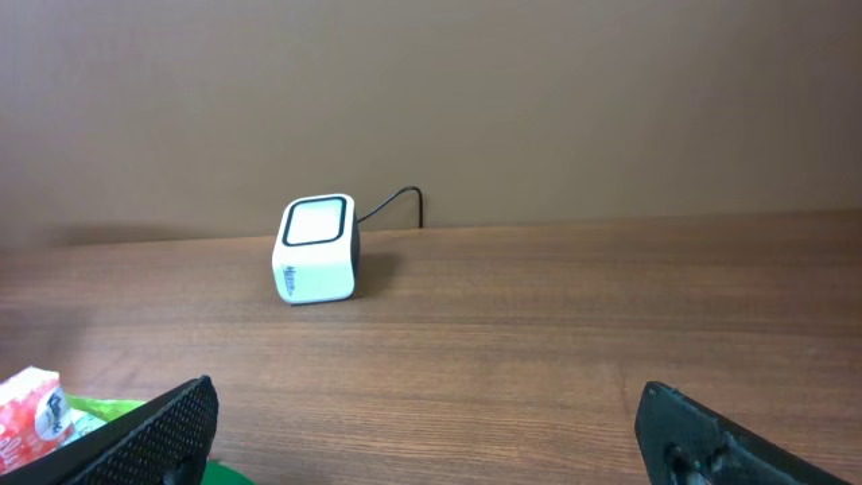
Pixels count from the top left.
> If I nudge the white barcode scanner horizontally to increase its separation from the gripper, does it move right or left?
left
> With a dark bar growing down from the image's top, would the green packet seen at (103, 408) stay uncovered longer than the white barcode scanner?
yes
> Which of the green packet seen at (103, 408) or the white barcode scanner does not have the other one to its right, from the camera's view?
the white barcode scanner
